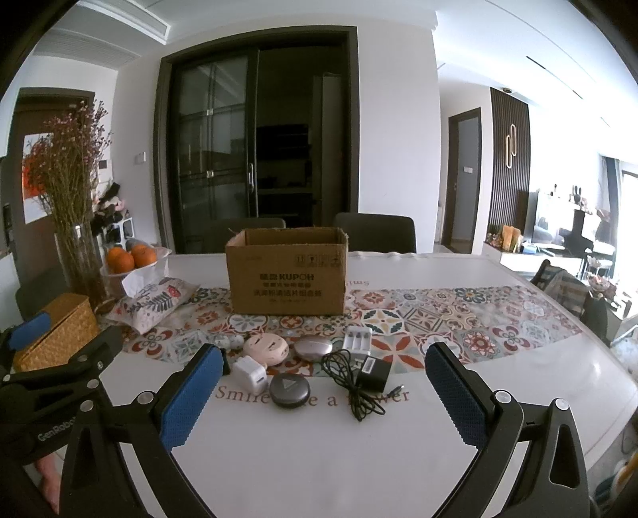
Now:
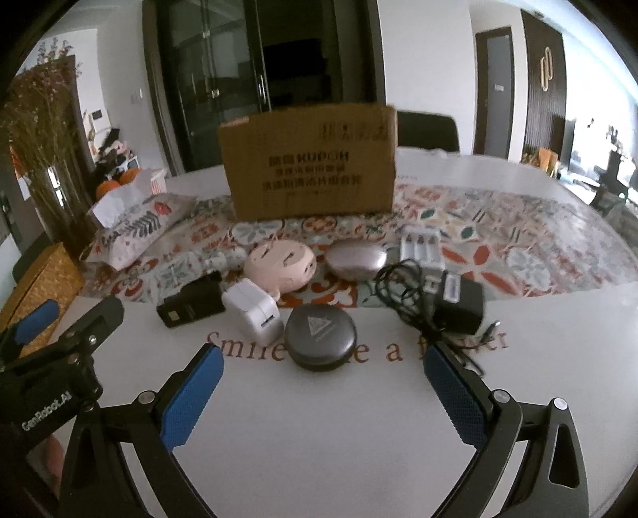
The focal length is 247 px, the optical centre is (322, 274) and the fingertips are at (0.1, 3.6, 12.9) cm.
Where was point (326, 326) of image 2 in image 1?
[293, 384]
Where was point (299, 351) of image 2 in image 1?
[277, 396]
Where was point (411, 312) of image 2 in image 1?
[342, 379]
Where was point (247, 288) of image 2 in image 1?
[249, 361]
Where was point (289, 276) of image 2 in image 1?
[272, 356]
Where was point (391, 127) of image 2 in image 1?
[343, 258]
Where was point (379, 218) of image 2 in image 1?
[333, 318]
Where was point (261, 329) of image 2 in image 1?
[256, 384]
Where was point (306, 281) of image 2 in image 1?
[282, 360]
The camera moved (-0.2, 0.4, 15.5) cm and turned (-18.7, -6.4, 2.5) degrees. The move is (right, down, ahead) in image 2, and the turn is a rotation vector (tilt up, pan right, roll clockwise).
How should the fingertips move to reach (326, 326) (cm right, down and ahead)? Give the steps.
Match in image 1: (293, 384)
Lens distortion: too large to triangulate
Depth by eye ≈ 17.2 cm
Right of the camera = (x − centre x) × depth ÷ focal length = (326 − 322) × 17.2 ÷ 247 = 0.3 cm
Down from the camera = (y − centre y) × depth ÷ focal length = (326 − 274) × 17.2 ÷ 247 = 3.6 cm
Offset = (right, down, depth) − fingertips = (0.3, 3.6, 17.2) − (0.1, 3.6, 12.9) = (0.2, 0.0, 4.3) cm
Would closing now pinch that exact spot? no
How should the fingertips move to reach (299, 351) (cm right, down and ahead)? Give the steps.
Match in image 1: (277, 396)
Lens distortion: too large to triangulate
Depth by eye ≈ 16.4 cm
Right of the camera ≈ -1.6 cm
Down from the camera ≈ 5.3 cm
Offset = (right, down, depth) − fingertips = (-1.6, 5.3, 16.4) − (0.1, 3.6, 12.9) = (-1.7, 1.7, 3.5) cm
Would closing now pinch that exact spot? no
